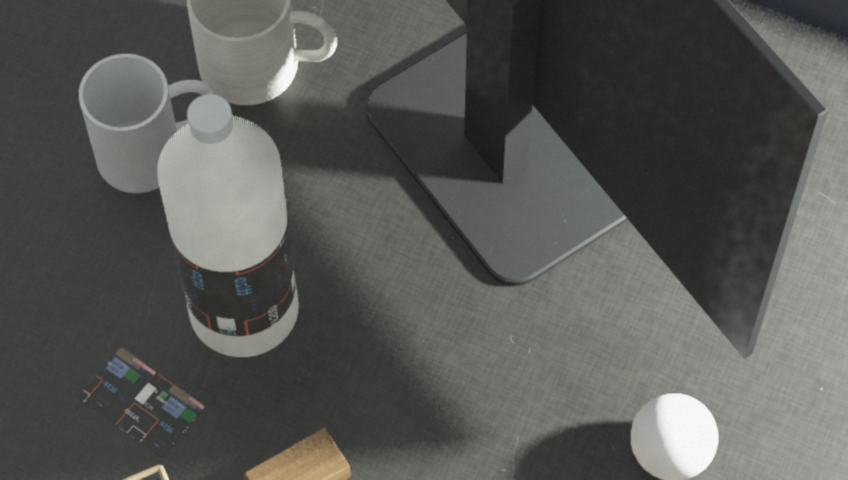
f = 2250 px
| pixel (290,455) z-depth | 1.73 meters |
| straight-line distance the mug at pixel (127,104) to the ball at pixel (674,437) | 0.53 meters |
| the monitor at pixel (633,122) depth value | 1.60 meters |
| distance from camera to the ball at pixel (674,437) | 1.69 meters |
